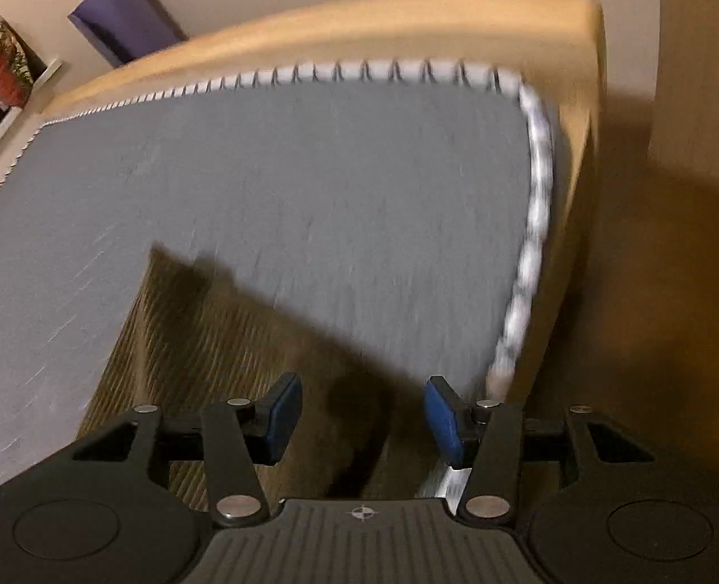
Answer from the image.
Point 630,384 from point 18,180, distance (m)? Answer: Around 1.420 m.
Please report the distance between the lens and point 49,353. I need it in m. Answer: Around 0.376 m.
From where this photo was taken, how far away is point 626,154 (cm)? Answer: Around 62.2 cm.
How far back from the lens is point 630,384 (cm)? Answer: Around 48.0 cm.
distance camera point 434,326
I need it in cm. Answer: Around 22.0 cm.
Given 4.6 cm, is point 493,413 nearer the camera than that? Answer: No.
